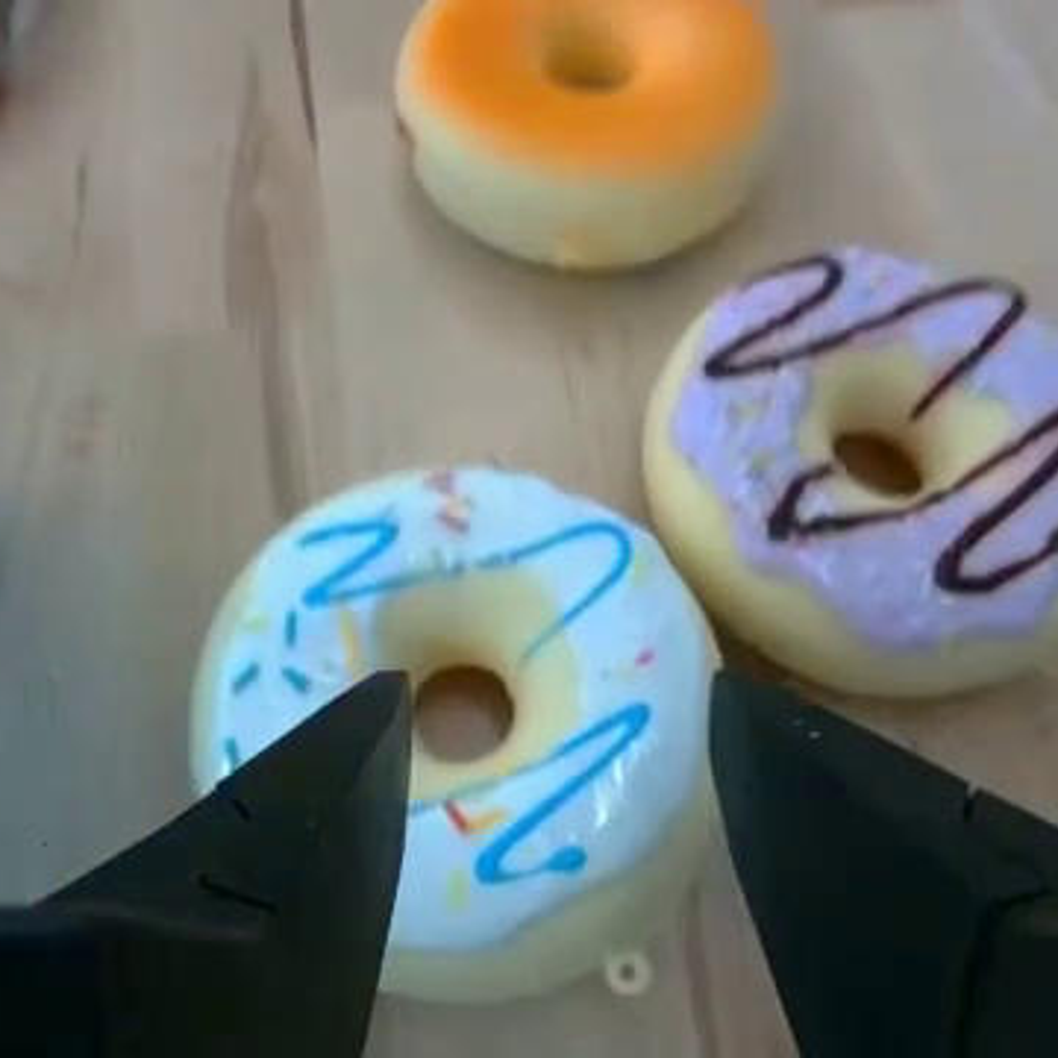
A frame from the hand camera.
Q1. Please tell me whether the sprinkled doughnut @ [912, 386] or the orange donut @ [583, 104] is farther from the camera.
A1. The orange donut

